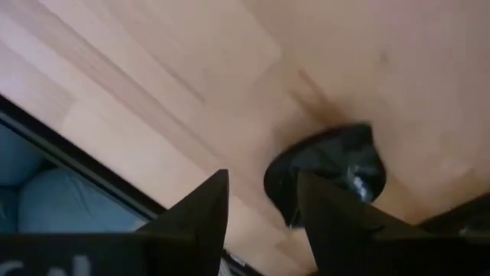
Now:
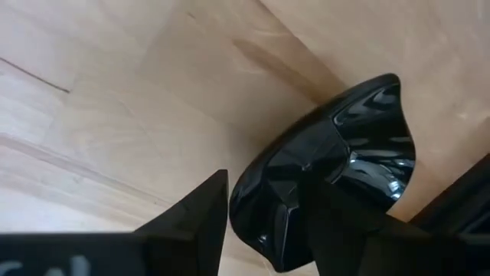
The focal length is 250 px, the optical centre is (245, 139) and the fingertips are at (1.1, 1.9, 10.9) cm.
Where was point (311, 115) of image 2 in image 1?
[320, 135]
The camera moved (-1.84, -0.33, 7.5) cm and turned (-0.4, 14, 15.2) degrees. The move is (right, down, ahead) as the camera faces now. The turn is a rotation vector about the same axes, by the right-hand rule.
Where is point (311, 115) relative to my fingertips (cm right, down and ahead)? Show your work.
Match in image 1: (320, 135)
Lens distortion: small
Without the rotation = (320, 135) rotated by (0.4, -14, -15.2) degrees = (254, 123)
Disparity in x = 254 - 311 = -57 px
Pixels from centre = 254 - 245 = 9 px
Depth = (focal length * move right - pixels from centre * move ahead) / disparity = (250 * (-1.84) - 9 * 7.5) / (-57) = (-460 - 67.5) / (-57) = -527.5 / (-57) = 9.3 cm
Right of the camera = (x - centre x) * depth / focal length = (311 - 245) * 9.3 / 250 = 2.5 cm
Down from the camera = (y - centre y) * depth / focal length = (115 - 139) * 9.3 / 250 = -0.9 cm
From the fingertips = (right, down, depth) - fingertips = (2.5, -0.9, 9.3) - (1.1, 1.9, 10.9) = (1.4, -2.8, -1.6) cm
Between the fingers? no
